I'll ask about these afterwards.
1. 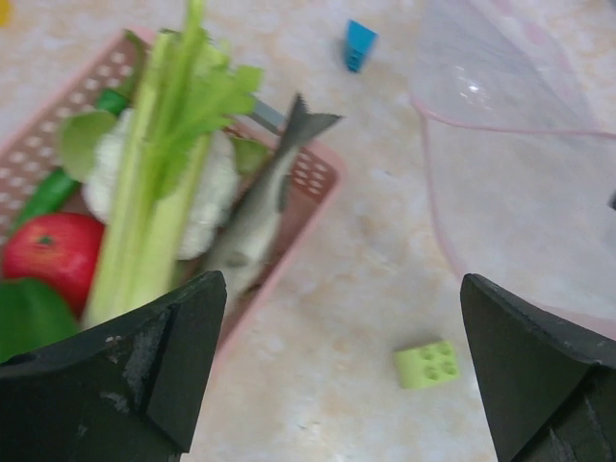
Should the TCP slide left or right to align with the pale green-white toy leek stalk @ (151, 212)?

Left

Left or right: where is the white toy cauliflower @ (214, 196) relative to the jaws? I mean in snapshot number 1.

Left

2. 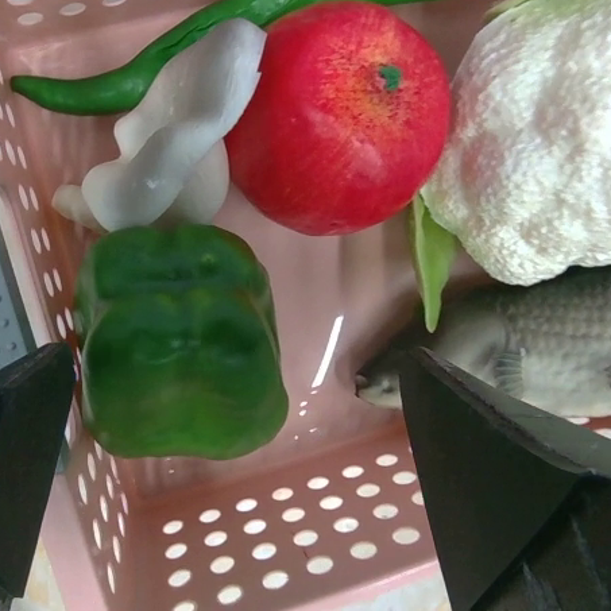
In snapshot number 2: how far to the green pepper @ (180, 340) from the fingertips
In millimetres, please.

15 millimetres

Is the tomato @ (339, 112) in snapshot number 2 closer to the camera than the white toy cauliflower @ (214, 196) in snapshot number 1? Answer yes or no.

Yes

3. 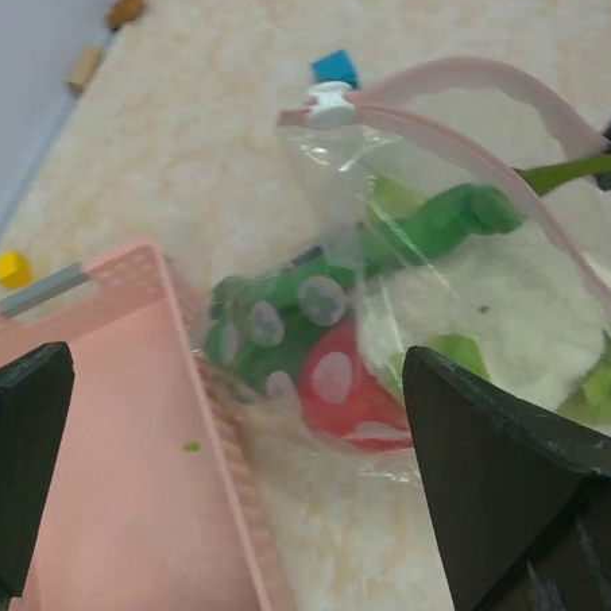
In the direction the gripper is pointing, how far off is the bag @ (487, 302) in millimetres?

69 millimetres

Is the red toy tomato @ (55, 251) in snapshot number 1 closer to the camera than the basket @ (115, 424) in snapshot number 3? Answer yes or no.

Yes

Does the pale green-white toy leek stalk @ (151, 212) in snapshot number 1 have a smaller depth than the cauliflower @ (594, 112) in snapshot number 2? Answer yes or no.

No

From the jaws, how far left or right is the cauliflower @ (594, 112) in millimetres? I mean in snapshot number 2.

Right 105 millimetres

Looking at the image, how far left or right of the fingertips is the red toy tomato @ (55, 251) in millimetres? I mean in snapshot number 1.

Left 192 millimetres

